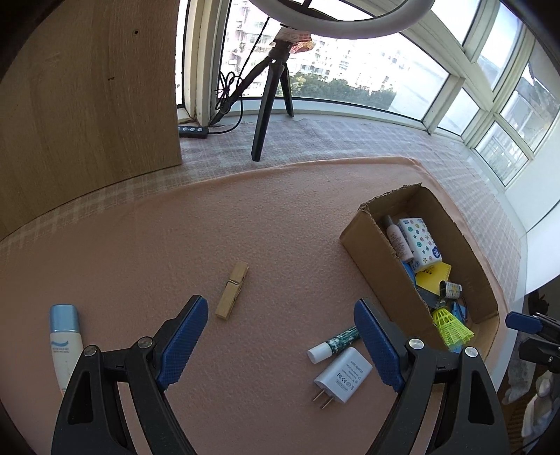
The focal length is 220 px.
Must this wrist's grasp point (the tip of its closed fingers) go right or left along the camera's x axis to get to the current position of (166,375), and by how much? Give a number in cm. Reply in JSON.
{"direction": "left", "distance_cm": 4.1}

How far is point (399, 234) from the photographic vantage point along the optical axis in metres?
0.257

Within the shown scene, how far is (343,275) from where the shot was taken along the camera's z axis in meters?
0.240

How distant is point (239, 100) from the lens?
380 mm

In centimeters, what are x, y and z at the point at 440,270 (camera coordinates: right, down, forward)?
(23.7, 4.8, 25.4)

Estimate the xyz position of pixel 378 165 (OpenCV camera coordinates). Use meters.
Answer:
(0.199, -0.150, 0.389)

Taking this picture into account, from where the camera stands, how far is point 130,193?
238mm

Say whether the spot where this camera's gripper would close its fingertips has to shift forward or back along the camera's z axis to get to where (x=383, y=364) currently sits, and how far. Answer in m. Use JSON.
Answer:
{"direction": "back", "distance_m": 0.061}

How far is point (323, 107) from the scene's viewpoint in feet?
1.518

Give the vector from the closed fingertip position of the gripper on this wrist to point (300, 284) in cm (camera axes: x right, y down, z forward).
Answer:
(2.1, 1.3, 9.3)

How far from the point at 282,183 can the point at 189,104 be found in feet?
0.794

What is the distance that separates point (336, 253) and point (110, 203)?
308mm

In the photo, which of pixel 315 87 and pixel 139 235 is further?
pixel 315 87

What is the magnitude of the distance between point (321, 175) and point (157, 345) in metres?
0.314

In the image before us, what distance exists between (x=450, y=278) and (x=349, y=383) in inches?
9.96

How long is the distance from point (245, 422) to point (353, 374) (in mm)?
109

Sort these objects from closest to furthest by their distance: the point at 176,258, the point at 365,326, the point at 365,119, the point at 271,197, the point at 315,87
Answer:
the point at 365,326 → the point at 176,258 → the point at 271,197 → the point at 315,87 → the point at 365,119

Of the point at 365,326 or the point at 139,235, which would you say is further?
the point at 139,235

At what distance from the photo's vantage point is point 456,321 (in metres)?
0.180

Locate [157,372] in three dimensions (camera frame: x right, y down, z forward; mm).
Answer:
(-43, 47, 55)

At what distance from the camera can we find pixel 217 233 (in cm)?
23.4

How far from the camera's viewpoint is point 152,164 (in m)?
0.255

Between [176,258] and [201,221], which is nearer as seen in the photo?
[176,258]

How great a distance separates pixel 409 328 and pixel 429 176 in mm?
415

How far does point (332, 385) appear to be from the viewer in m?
0.153

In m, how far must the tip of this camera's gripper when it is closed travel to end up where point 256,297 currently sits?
0.083

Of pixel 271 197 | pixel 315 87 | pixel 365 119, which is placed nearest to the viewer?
pixel 271 197
